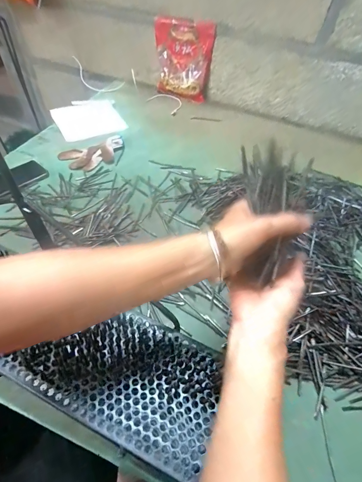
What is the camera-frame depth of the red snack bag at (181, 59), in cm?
93.9
